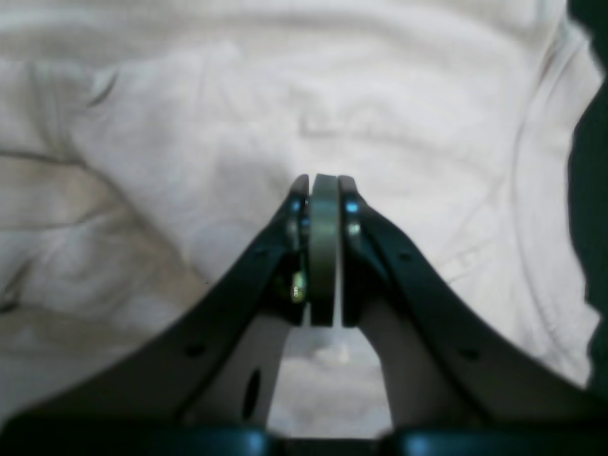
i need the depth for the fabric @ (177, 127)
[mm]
164 millimetres
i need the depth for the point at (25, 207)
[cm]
16.8 centimetres
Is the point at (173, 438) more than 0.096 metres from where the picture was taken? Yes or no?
no
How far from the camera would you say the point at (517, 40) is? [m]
0.180 metres
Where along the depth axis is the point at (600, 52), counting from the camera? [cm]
18.2 centimetres
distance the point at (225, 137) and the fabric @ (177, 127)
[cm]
2.1 centimetres
